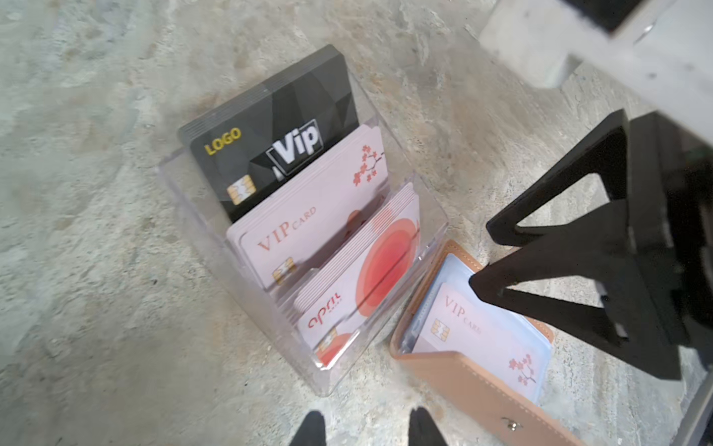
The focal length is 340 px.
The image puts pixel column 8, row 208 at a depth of 15.5 centimetres.
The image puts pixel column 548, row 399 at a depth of 22.0 centimetres.
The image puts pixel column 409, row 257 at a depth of 19.1 centimetres.
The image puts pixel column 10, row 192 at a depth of 15.7 centimetres.
